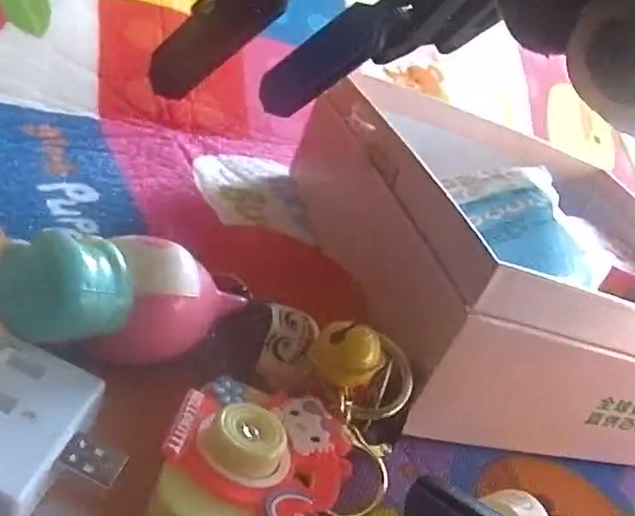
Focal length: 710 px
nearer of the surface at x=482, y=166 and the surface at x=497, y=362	The surface at x=497, y=362
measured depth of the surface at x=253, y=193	14 in
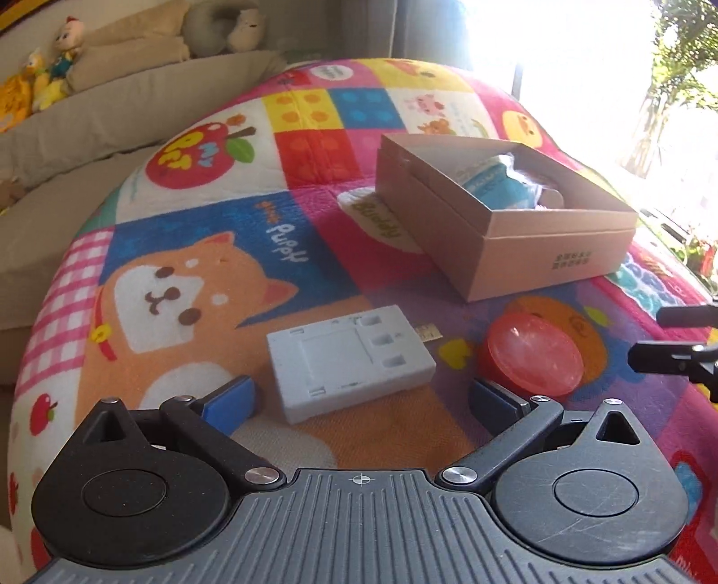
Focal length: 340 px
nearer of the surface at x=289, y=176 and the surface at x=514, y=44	The surface at x=289, y=176
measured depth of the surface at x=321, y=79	18 in
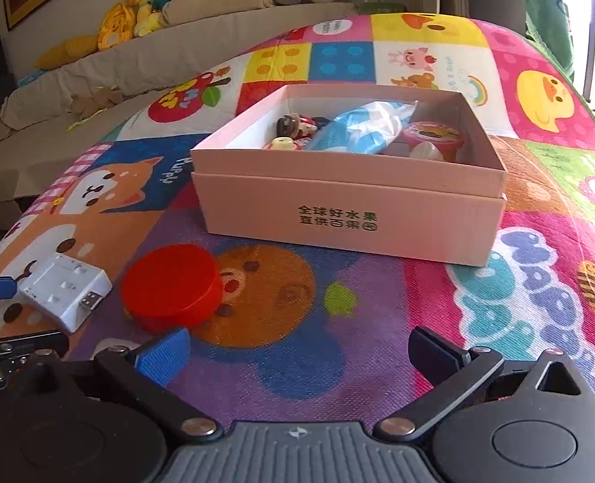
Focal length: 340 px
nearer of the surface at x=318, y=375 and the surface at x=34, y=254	The surface at x=318, y=375
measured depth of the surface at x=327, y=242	9 in
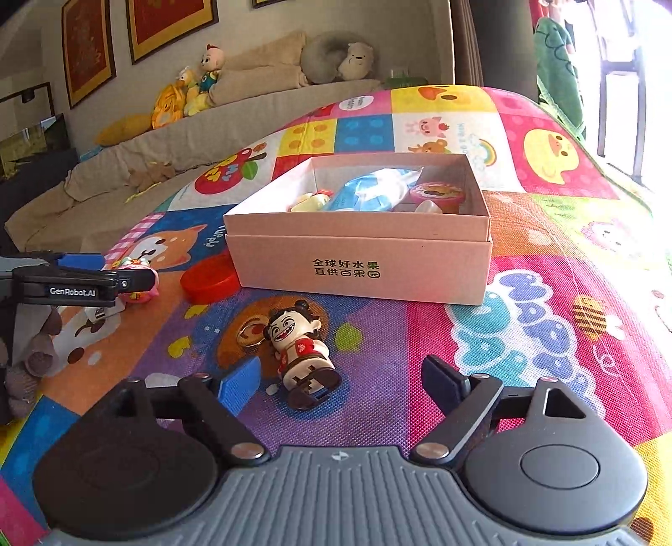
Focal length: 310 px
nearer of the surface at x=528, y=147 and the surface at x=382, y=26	The surface at x=528, y=147
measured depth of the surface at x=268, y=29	43 in
